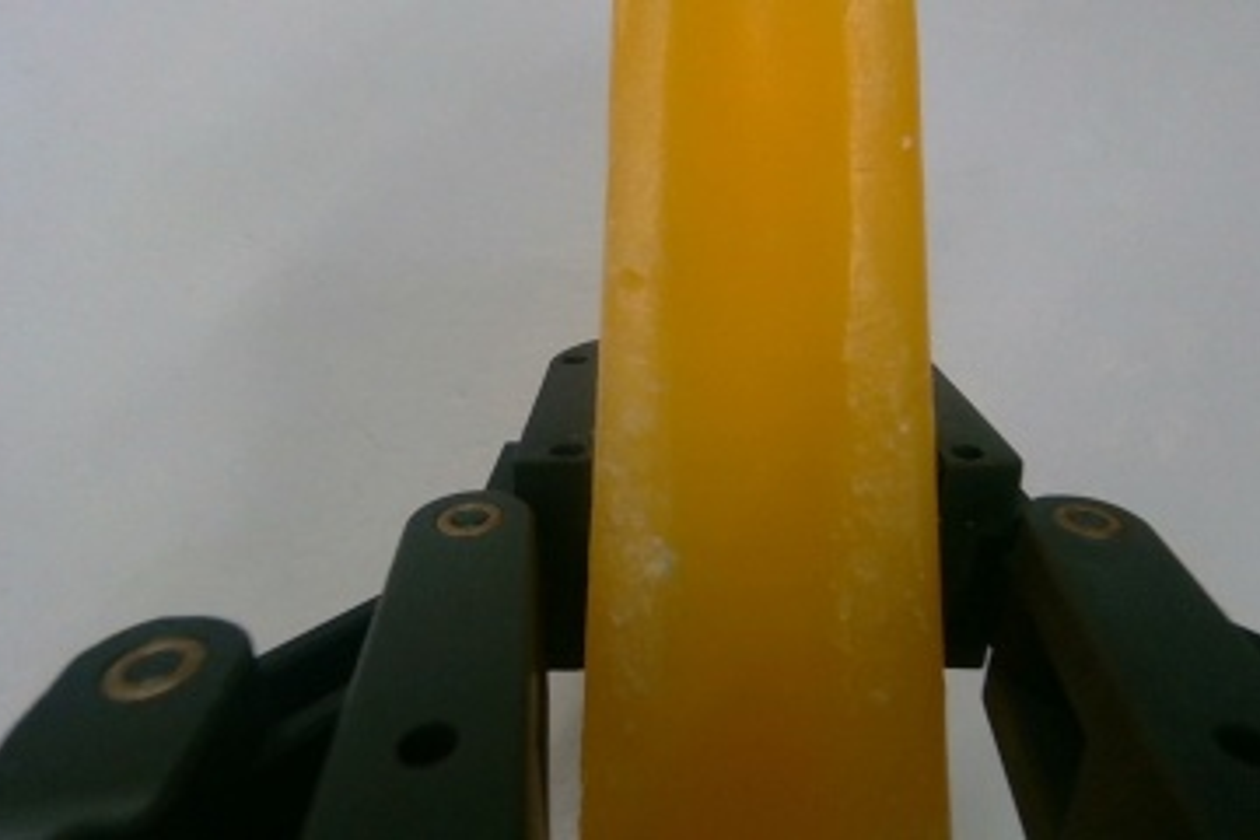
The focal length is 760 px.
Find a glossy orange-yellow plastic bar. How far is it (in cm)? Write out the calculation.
Location: (764, 645)
Edges: (600, 420), (929, 420)
Size in the image = 929 - 600 = 329 px
Actual size ≈ 3.3 cm
Distance = focal length × actual size / size in the image = 760 × 3.3 / 329 = 7.6 cm
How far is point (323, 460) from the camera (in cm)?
15.1
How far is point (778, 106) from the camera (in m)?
0.08
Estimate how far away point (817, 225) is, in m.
0.08
